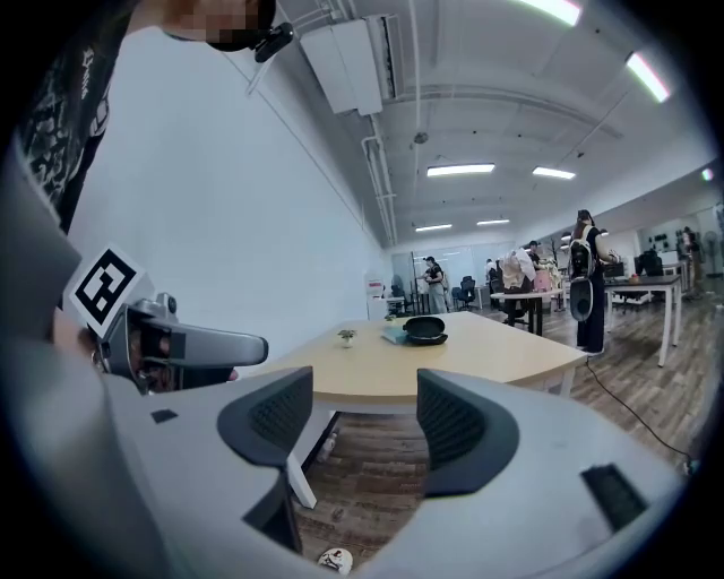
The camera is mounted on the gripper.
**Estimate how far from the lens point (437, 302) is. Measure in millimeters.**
around 3513mm

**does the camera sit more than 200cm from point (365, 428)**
no

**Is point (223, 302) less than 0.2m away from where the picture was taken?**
no

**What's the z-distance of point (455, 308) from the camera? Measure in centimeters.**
around 516.0cm

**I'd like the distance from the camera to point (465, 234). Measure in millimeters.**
around 4985mm

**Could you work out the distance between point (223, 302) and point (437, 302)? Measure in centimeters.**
around 369.8cm

